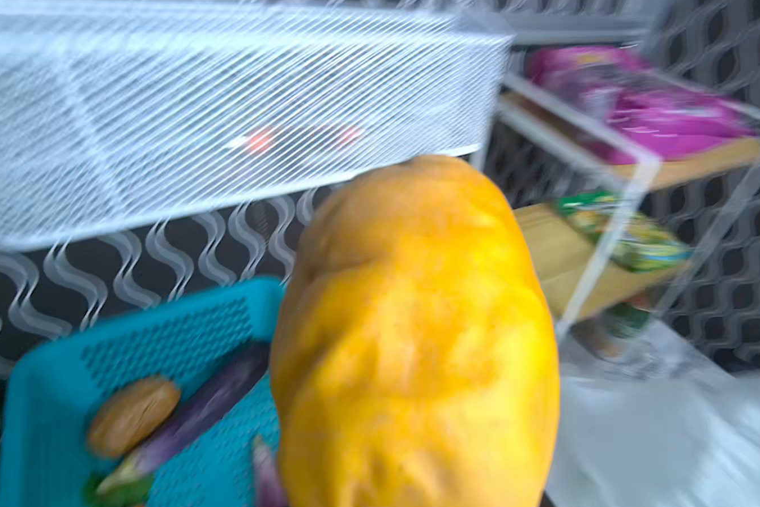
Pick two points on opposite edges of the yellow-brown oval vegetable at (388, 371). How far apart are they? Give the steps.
True size ≈ 5.4 cm
Opposite edges: (271, 371), (557, 371)
Size in pixels = 557 − 271 = 286 px
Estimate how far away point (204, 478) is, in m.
0.413
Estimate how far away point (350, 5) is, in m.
0.384
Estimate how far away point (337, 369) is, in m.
0.062
